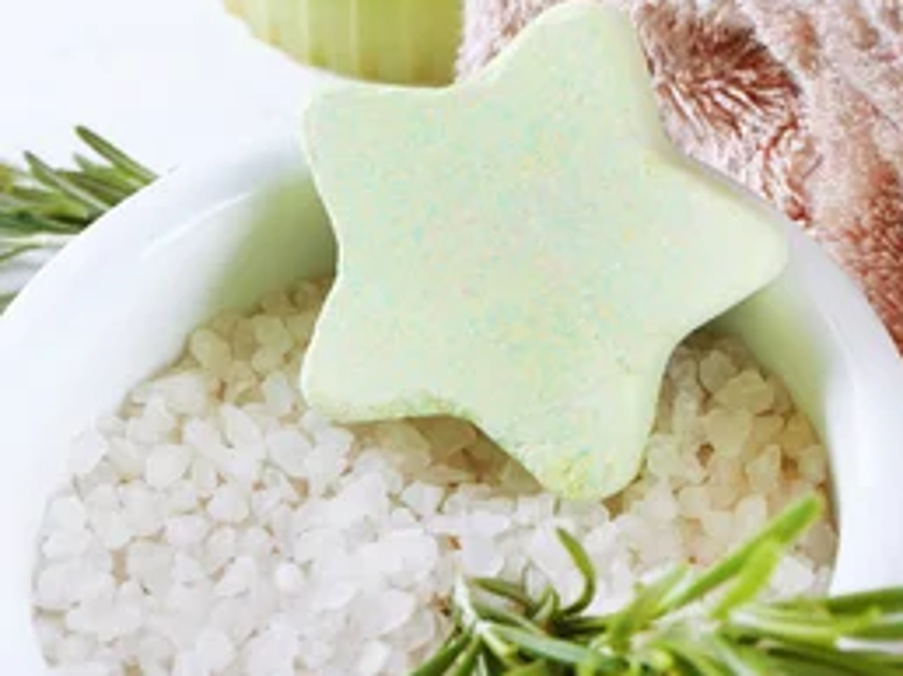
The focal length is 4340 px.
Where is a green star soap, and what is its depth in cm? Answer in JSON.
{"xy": [523, 250], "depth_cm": 48.5}
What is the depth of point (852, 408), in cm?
48.1
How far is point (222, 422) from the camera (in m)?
0.490
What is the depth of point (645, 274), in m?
0.483
